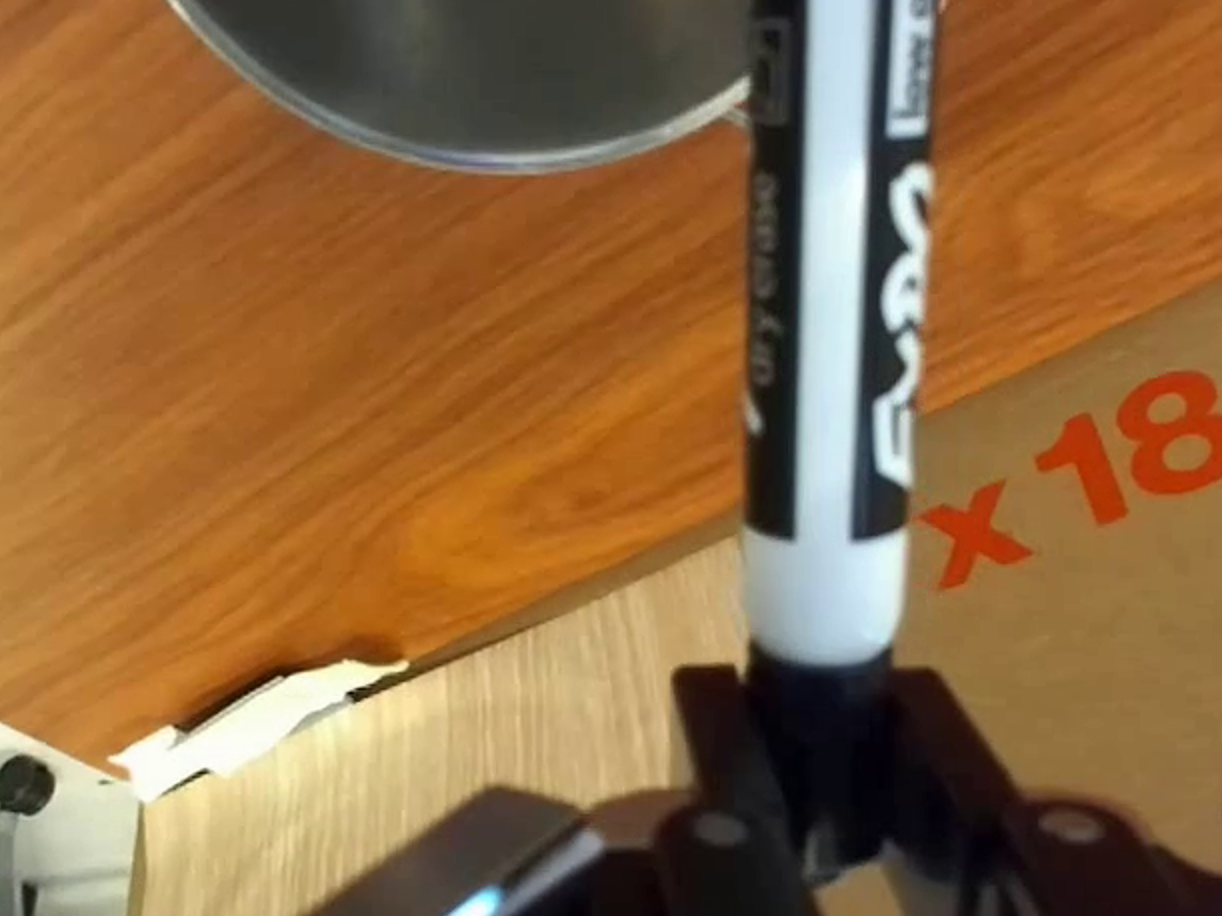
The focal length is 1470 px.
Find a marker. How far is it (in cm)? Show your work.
Location: (845, 351)
Endpoints: (749, 271), (924, 279)
Size in pixels = √((924 - 749)² + (279 - 271)²) = 175 px
Real size ≈ 1.7 cm
Distance = focal length × real size / size in pixels = 1470 × 1.7 / 175 = 14.3 cm
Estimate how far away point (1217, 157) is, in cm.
29.6
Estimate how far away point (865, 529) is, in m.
0.149
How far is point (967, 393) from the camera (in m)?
0.347
